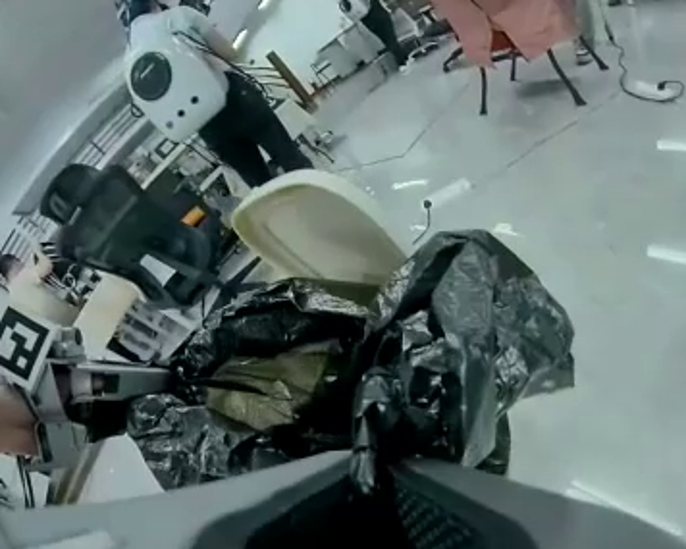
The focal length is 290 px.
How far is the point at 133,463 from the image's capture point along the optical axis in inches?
60.57

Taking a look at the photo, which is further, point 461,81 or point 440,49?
point 440,49

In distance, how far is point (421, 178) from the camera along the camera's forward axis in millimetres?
1412

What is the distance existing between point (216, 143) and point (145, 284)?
2.466 ft

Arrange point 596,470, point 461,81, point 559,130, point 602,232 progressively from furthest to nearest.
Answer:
1. point 461,81
2. point 559,130
3. point 602,232
4. point 596,470

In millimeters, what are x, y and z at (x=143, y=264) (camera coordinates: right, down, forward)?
(-918, -64, 1230)

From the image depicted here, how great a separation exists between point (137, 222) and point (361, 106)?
3280mm

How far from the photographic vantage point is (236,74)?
1104 mm

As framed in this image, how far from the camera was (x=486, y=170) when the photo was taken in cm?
111.9

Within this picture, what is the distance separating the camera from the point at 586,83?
3.630 ft

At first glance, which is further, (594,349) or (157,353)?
(157,353)

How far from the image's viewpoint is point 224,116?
3.787 ft

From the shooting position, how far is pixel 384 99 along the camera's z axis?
314.4 centimetres

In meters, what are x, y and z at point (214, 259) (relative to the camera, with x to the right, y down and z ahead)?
(-0.637, -0.086, 1.414)

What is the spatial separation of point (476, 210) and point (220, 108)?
1.043m

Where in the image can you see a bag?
(382, 426)

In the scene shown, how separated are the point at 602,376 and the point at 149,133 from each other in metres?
3.560

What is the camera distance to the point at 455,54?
8.110ft
